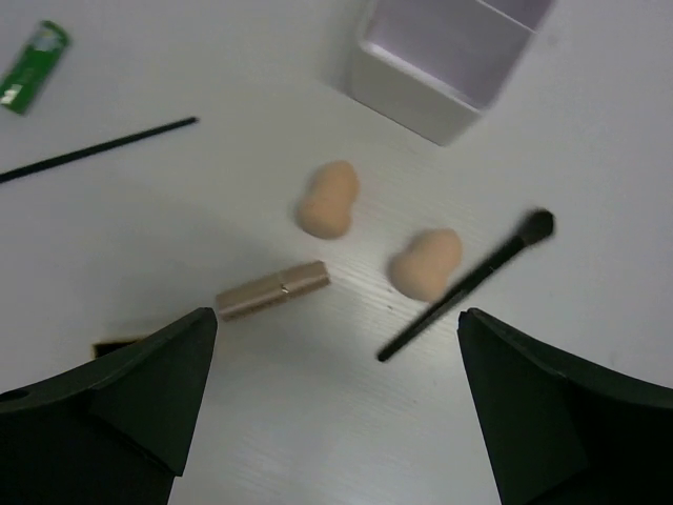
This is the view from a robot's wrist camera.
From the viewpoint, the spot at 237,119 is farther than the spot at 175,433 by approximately 197 millimeters.
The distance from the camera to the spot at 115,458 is 83 millimeters.
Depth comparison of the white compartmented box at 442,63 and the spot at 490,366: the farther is the white compartmented box at 442,63.
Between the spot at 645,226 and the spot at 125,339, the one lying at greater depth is the spot at 645,226.
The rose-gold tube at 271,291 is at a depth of 288 millimeters.
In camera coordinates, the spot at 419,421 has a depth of 309 millimeters.
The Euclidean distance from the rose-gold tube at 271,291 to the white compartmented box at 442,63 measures 207 millimeters.
